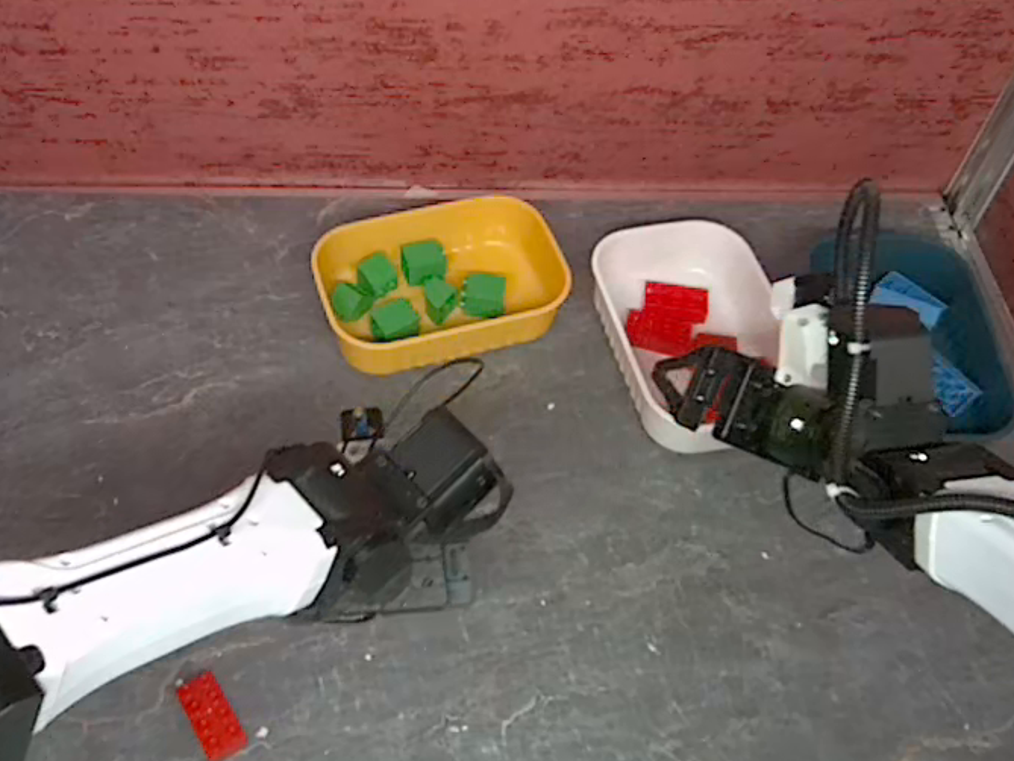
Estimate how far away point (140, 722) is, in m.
0.876
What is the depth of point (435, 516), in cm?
68.4
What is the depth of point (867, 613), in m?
0.935
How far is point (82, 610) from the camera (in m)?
0.484
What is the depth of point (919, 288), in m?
1.119
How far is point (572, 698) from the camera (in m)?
0.889
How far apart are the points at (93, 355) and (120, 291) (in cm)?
8.2
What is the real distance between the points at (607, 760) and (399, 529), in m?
0.364
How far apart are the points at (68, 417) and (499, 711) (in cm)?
48.7
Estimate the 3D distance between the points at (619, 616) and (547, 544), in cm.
8.6
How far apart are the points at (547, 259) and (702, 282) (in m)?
0.172
